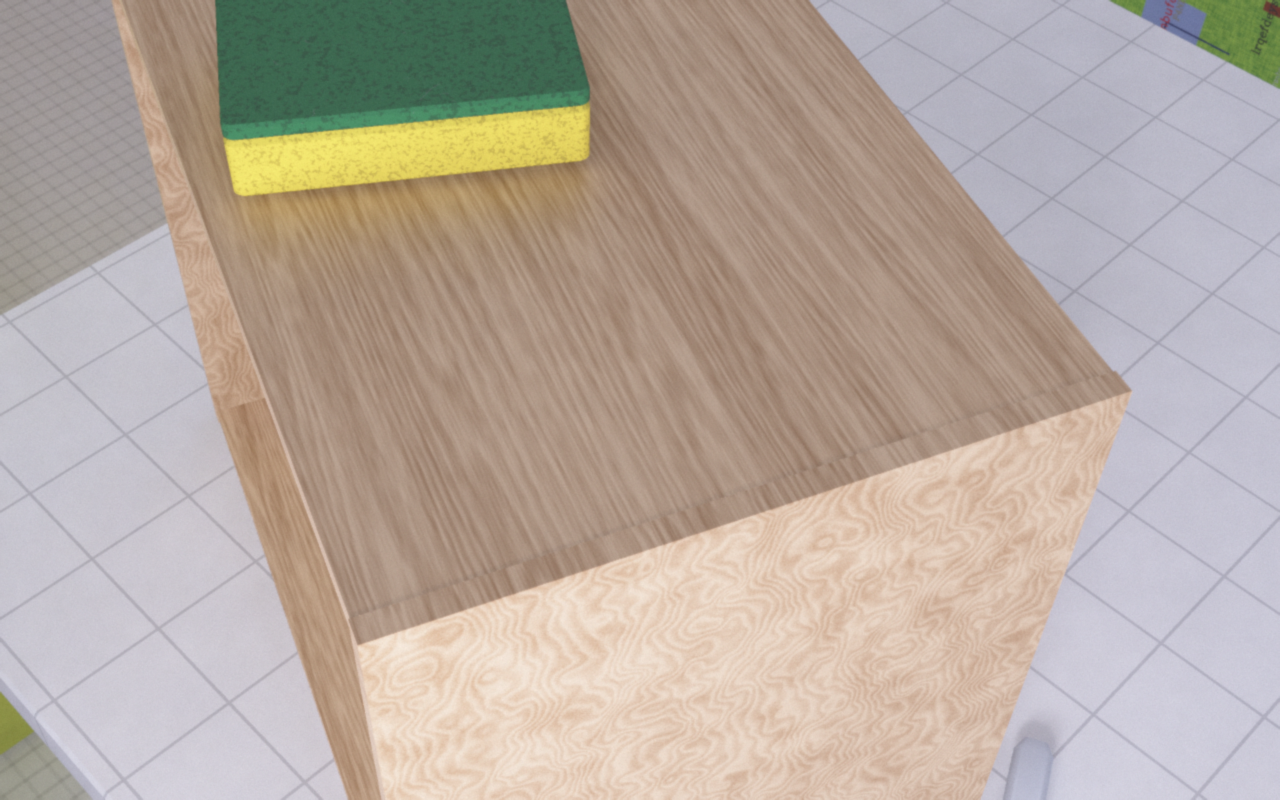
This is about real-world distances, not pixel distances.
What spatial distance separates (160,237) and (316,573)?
0.254 meters

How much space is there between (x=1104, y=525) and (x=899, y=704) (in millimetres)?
266

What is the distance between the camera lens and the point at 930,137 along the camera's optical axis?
977mm

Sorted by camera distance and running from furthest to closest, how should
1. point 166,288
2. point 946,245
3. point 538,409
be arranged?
1. point 166,288
2. point 946,245
3. point 538,409

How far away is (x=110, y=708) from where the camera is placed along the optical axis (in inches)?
27.97

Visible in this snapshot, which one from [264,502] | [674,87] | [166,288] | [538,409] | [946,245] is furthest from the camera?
[166,288]

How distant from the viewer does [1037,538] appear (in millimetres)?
517

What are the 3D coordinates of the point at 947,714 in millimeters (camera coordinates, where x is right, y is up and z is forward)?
(108, -111, 586)

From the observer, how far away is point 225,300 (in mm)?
763

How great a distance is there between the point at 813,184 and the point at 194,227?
1.037 ft

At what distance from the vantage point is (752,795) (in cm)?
56.9

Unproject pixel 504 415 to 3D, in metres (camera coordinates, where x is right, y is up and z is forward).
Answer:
(-0.038, -0.004, 0.464)

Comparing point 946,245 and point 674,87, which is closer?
point 946,245

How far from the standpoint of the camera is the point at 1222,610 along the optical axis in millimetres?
759

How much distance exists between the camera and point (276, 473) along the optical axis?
78.7 centimetres

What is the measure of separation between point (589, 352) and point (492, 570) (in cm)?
8.1

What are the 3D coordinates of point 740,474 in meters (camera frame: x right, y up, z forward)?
(0.027, -0.020, 0.452)

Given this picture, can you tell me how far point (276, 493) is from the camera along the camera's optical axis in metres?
0.779

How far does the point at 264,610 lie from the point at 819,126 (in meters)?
0.352

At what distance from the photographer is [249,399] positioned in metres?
0.815

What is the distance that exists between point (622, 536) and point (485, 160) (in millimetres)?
150

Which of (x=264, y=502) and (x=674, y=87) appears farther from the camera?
(x=264, y=502)

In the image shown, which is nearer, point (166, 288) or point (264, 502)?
point (264, 502)
